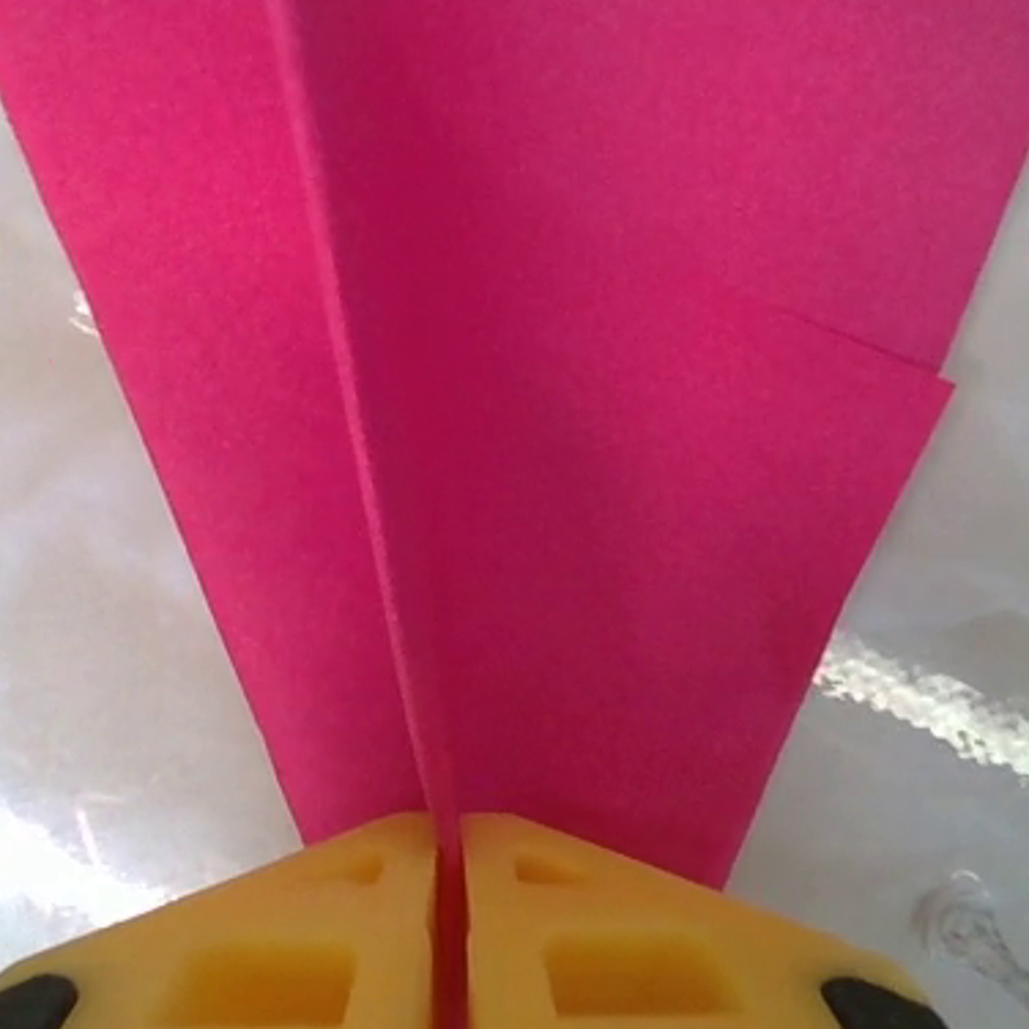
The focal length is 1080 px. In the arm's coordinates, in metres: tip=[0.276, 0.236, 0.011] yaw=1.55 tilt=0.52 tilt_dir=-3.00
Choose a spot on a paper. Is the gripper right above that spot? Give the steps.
Paper: pixel (524, 165)
Where the gripper would land: (459, 855)
Error right in the image ≈ 0.007 m
Error up in the image ≈ 0.060 m
Image right, in the arm's axes = (cos(yaw), sin(yaw)) = (cos(1.55), sin(1.55)) = (0.021, 1.000)
Image up, in the arm's axes = (-sin(yaw), cos(yaw)) = (-1.000, 0.021)
Move = error right · image right + error up · image up = 0.007 · (0.021, 1.000) + 0.060 · (-1.000, 0.021) = (-0.060, 0.008) m
Target = tip + move = (0.276, 0.236) + (-0.060, 0.008) = (0.216, 0.244) m
Length of the move = √((-0.060)² + 0.008²) = 0.061 m
Lined up (within 0.02 m)? 0.061 ≥ 0.02, so no
